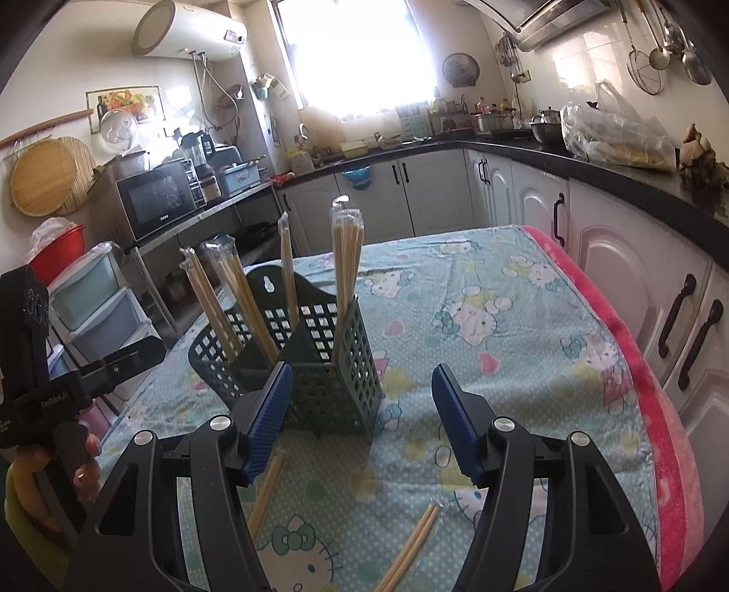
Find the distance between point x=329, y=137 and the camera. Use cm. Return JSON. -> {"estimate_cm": 196.7}
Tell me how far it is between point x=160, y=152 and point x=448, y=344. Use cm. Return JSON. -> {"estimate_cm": 177.8}
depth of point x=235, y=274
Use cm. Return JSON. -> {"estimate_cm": 25.9}
